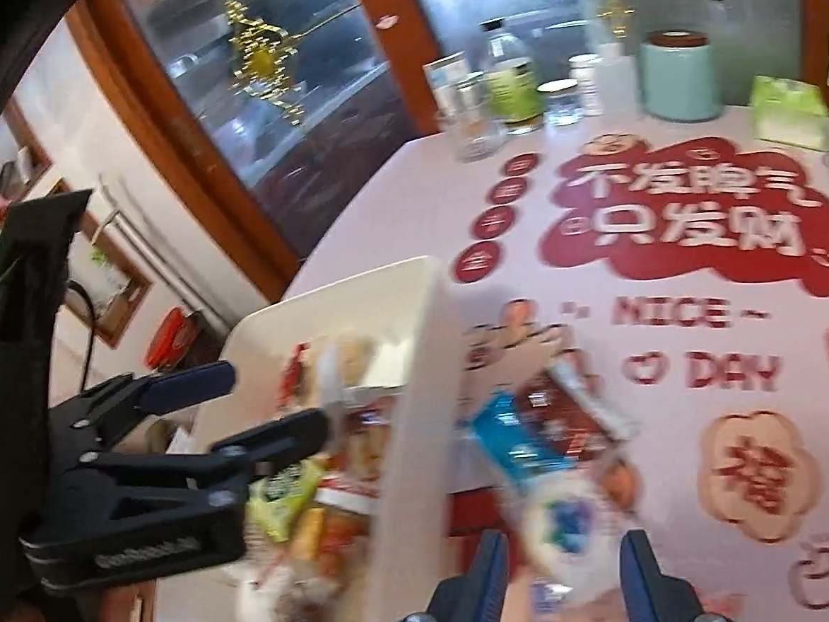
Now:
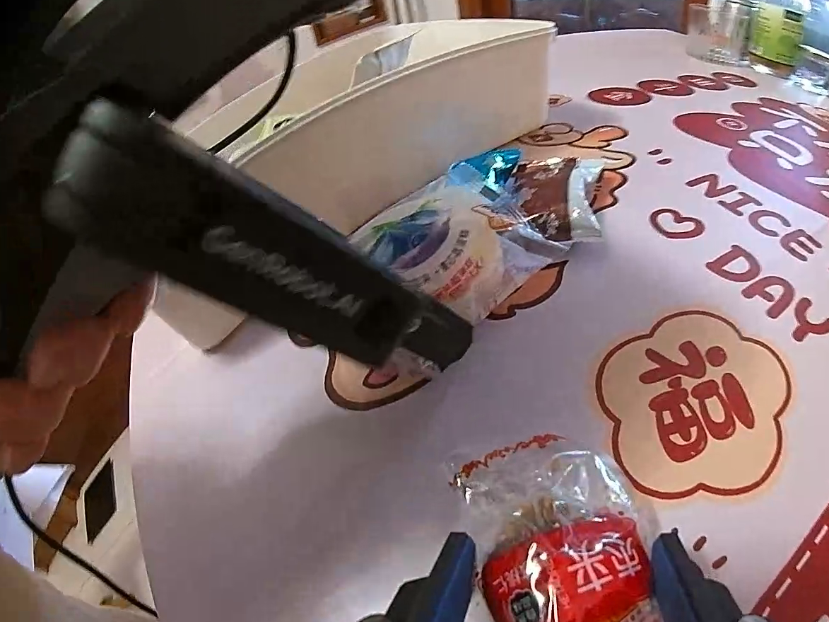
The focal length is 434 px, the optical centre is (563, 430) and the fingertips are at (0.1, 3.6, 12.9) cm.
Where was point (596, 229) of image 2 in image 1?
[624, 419]
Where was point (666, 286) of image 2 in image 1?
[686, 422]
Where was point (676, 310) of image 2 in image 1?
[706, 434]
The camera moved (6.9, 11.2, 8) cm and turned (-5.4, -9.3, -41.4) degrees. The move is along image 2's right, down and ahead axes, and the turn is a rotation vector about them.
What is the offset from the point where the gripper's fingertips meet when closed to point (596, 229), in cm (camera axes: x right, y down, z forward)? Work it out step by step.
In image 1: (624, 419)
Lens distortion: too large to triangulate
Estimated depth: about 19.4 cm
Right of the camera: about 1.6 cm
Down from the camera: about -9.7 cm
From the fingertips = (right, down, depth) - fingertips = (1.6, -9.7, 19.4) - (0.1, 3.6, 12.9) = (1.5, -13.3, 6.5) cm
Would the fingertips close on that exact spot? no
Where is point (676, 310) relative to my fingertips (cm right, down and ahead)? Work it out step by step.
In image 1: (706, 434)
Lens distortion: small
With the camera's turn undone = (706, 434) rotated by (5.4, 9.3, 41.4) degrees = (754, 520)
Shift in y = 520 - 310 = 210 px
Pixels from centre = 520 - 430 = 90 px
Depth = (focal length * move down - pixels from centre * move ahead) / shift = (434 * 11.2 - 90 * 8) / 210 = (4860.8 - 720) / 210 = 4140.8 / 210 = 19.7 cm
Right of the camera: about 5.4 cm
Down from the camera: about -5.7 cm
From the fingertips = (right, down, depth) - fingertips = (5.4, -5.7, 19.7) - (0.1, 3.6, 12.9) = (5.3, -9.3, 6.8) cm
Would the fingertips close on that exact spot? no
